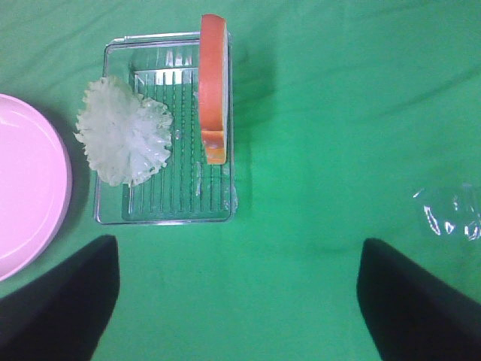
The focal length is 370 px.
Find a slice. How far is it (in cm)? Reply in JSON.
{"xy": [214, 56], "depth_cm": 28.6}
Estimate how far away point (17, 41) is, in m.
0.450
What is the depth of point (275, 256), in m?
0.375
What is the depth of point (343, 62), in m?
0.408
